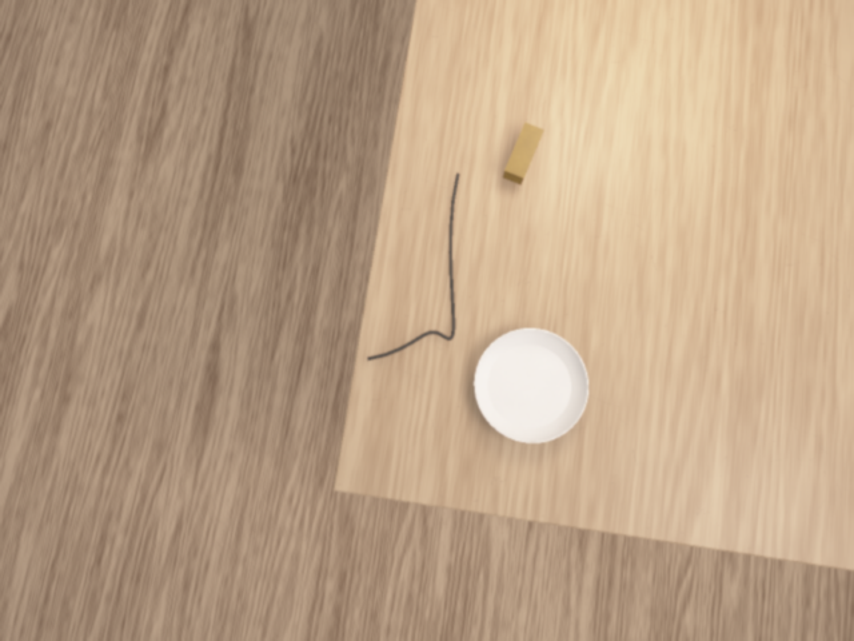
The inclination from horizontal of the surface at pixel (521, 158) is 1 degree.
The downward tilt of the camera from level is 80 degrees.
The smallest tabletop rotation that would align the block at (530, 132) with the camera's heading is 21 degrees.
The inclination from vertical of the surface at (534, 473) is 90 degrees.
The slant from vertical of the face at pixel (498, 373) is 89 degrees.
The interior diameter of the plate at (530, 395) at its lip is 133 millimetres.
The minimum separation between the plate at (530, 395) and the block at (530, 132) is 189 millimetres.
